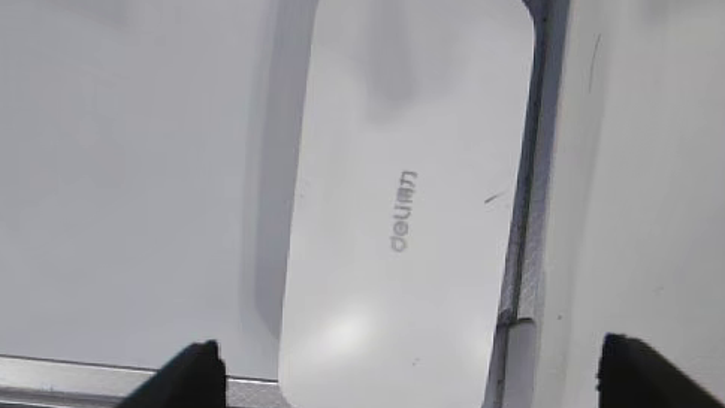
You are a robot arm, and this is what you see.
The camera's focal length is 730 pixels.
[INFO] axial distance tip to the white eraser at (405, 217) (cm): 9.0
